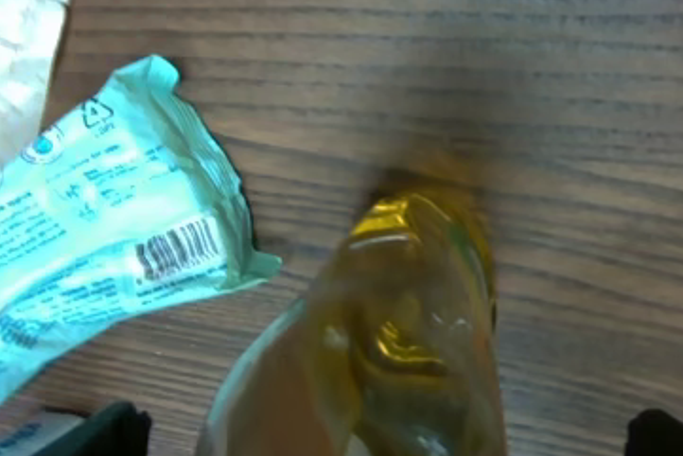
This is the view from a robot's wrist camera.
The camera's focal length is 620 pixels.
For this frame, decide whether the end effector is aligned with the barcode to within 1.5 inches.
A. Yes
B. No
B. No
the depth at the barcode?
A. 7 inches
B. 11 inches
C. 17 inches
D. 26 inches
A. 7 inches
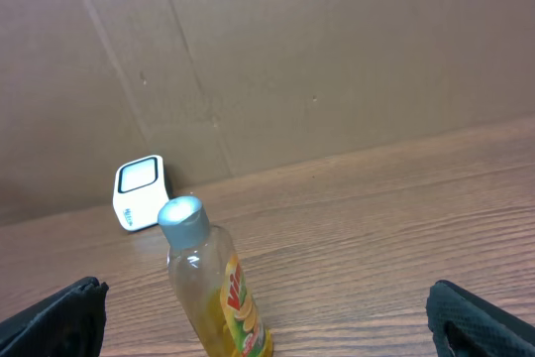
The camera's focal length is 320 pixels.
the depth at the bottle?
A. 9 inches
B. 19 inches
A. 9 inches
